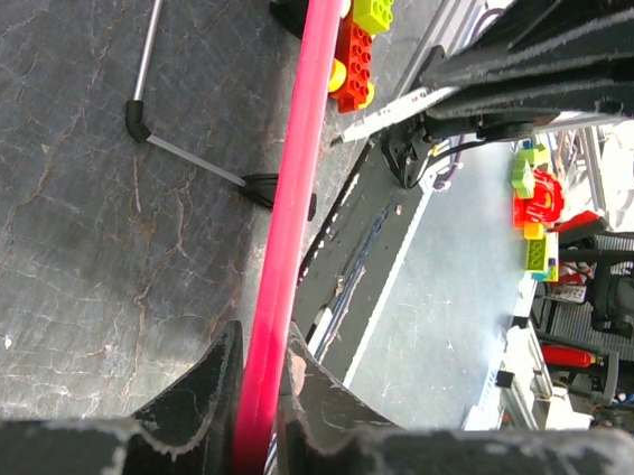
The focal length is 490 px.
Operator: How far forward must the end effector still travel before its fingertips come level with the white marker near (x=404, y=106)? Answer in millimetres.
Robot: 140
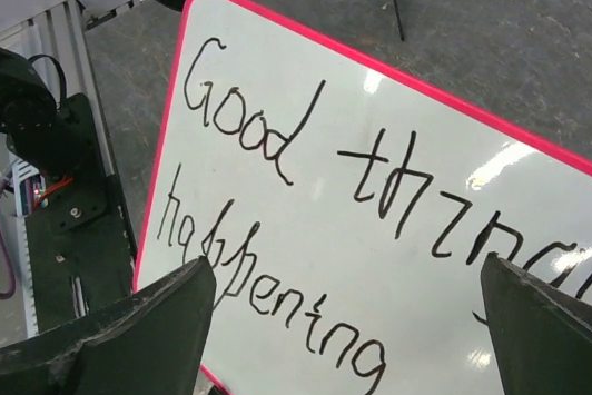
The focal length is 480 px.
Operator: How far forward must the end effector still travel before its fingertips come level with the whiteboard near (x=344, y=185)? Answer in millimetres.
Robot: 122
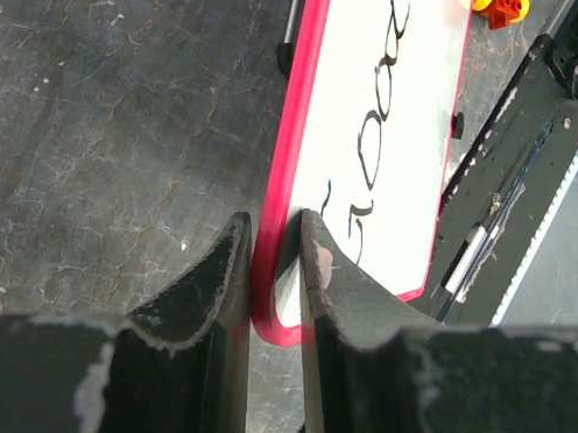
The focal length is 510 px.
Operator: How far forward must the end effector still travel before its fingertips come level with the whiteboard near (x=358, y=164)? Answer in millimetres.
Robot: 35
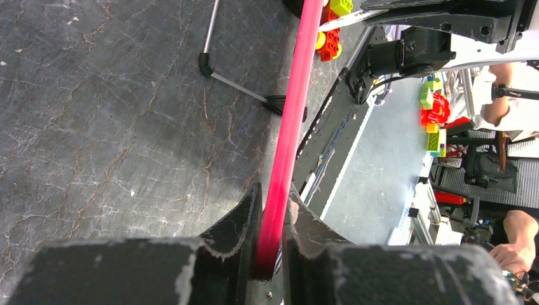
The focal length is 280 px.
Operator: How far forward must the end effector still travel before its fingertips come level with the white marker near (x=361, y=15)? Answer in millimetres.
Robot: 207
